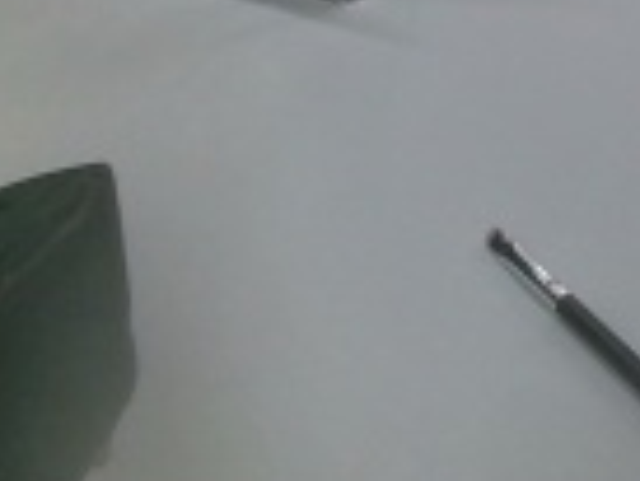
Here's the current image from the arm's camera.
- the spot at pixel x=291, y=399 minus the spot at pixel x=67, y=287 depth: 161 mm.
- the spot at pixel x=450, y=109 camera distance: 336 mm.
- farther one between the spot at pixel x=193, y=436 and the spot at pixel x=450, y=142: The spot at pixel x=450, y=142.
